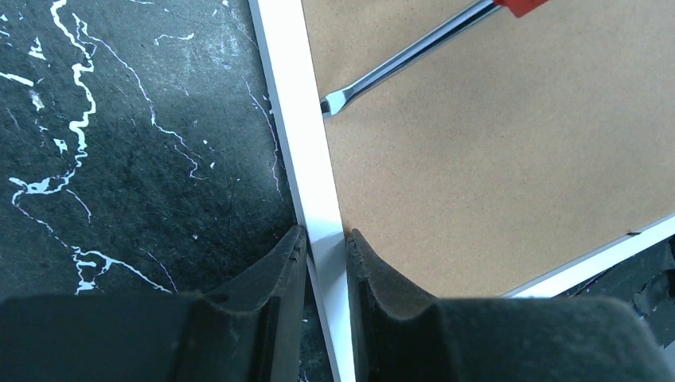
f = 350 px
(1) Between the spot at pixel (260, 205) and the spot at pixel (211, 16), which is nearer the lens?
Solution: the spot at pixel (211, 16)
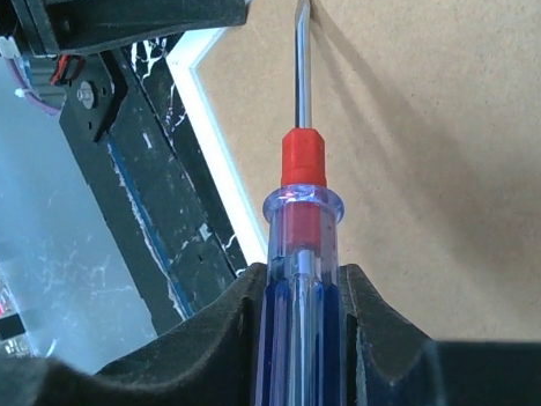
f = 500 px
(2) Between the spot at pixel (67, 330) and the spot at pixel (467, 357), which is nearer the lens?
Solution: the spot at pixel (467, 357)
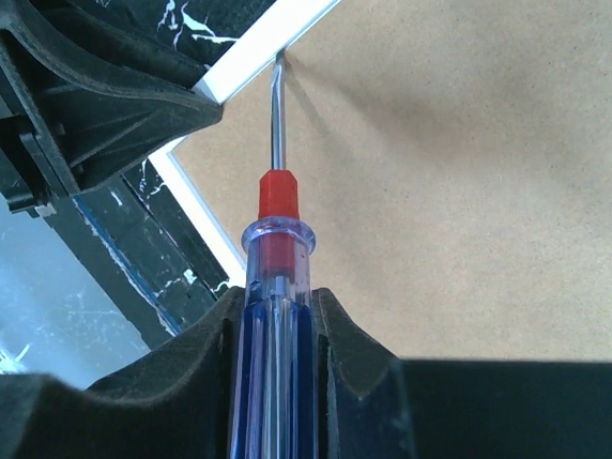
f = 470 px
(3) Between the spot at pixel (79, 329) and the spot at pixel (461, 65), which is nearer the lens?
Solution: the spot at pixel (461, 65)
